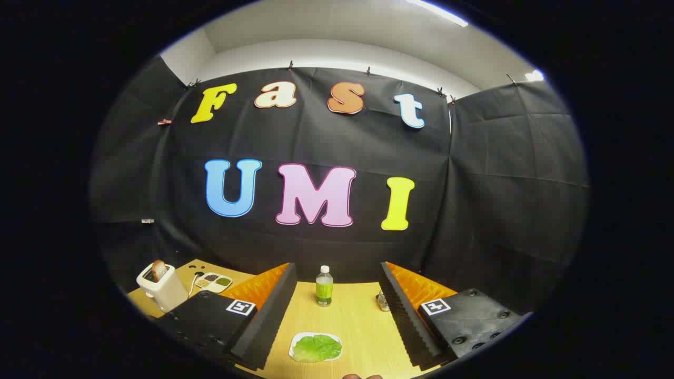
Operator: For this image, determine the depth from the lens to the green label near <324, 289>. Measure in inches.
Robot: Approximately 20.6 in.
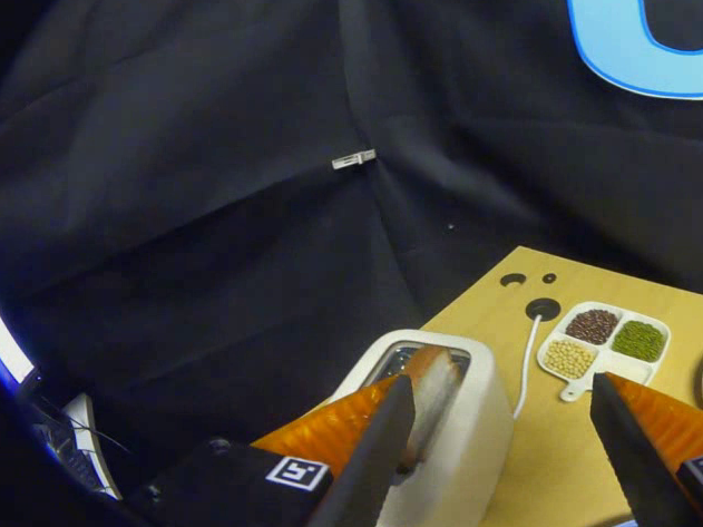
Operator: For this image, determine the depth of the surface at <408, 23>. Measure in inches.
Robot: Approximately 23.5 in.
